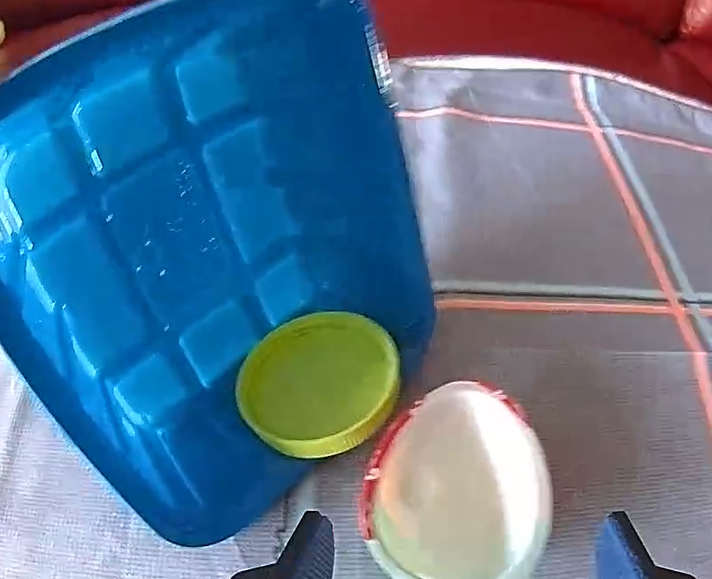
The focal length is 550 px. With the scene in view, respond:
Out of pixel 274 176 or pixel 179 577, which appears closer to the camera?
pixel 179 577

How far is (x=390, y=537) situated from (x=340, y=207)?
11.0 cm

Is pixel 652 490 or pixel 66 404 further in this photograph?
pixel 652 490

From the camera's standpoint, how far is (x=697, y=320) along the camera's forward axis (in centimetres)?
22.1

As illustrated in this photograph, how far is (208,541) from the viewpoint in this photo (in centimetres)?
14.9

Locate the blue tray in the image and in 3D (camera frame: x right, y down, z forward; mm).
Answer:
(166, 239), at (-64, -18, 176)

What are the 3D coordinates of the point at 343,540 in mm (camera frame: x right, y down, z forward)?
(-6, 80, 162)

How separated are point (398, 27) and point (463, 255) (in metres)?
0.48

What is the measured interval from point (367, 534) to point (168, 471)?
2.92 inches

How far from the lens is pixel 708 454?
174 millimetres

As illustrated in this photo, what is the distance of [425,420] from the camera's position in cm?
15.8

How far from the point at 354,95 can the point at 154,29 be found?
0.222 feet

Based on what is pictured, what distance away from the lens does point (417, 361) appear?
202 mm

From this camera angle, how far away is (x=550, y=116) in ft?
1.13

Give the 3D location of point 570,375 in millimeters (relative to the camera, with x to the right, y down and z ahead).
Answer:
(85, 33, 202)

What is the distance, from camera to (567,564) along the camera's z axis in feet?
0.49

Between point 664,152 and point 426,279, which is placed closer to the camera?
point 426,279

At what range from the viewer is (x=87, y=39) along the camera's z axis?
95 millimetres
